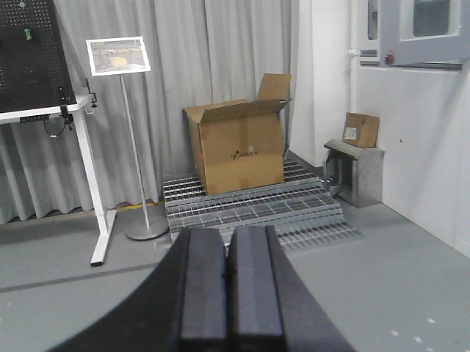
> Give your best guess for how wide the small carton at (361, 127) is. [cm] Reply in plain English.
21 centimetres wide.
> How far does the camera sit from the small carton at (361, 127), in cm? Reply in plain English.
Looks like 228 centimetres.
